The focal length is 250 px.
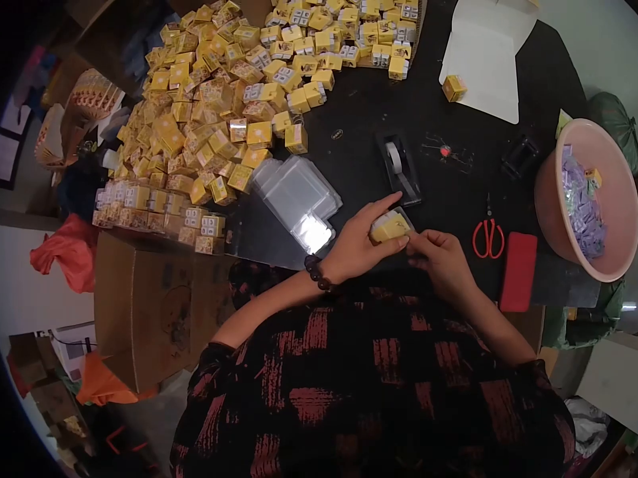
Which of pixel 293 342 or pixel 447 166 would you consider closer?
pixel 293 342

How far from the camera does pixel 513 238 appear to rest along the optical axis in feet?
1.225

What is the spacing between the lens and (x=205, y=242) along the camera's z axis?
1.575ft

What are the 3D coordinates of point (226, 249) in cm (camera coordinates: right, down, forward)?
(-20.8, 2.3, 52.0)

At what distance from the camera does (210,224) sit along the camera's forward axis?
48.4 cm

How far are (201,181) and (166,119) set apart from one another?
181 millimetres

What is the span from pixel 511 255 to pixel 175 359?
1002 mm

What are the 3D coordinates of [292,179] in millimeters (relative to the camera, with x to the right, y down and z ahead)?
(-51, -109, 445)

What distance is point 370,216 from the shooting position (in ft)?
1.156

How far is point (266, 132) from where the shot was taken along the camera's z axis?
17.38 inches

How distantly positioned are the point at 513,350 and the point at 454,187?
1.071ft

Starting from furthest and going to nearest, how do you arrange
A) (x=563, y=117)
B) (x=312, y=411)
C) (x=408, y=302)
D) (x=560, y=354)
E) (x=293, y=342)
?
(x=560, y=354), (x=563, y=117), (x=408, y=302), (x=293, y=342), (x=312, y=411)

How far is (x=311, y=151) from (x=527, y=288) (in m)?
0.537

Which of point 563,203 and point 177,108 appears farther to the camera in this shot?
point 177,108

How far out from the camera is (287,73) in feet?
1.383

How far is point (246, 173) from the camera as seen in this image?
0.482 meters

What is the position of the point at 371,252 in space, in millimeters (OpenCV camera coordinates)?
(71, 18, 329)

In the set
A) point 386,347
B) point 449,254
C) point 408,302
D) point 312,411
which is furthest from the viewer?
point 449,254

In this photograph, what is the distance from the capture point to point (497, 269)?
39.7 centimetres

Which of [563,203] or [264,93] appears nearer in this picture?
[563,203]

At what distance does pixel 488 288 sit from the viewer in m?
0.404

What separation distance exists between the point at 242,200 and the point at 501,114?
62.6cm

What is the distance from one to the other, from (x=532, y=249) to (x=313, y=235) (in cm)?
44.1
